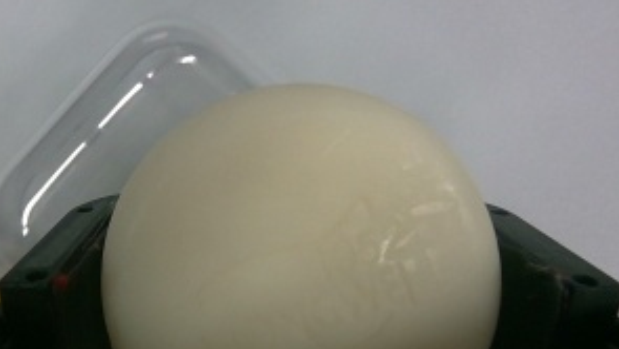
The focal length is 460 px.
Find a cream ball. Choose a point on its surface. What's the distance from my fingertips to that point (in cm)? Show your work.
Where the fingertips would meet: pixel (282, 242), depth ≈ 11.4 cm
Cream ball: pixel (301, 270), depth ≈ 6.9 cm
Forward = object depth - fingertip depth = 6.9 - 11.4 = -4.5 cm
Right of the fingertips ≈ -0.1 cm
Down from the fingertips ≈ 0.1 cm
Distance = √(forward² + right² + down²) = √((-4.5)² + (-0.1)² + 0.1²) = 4.5 cm
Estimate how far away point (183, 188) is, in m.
0.073
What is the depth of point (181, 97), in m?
0.158
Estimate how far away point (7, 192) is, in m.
0.159
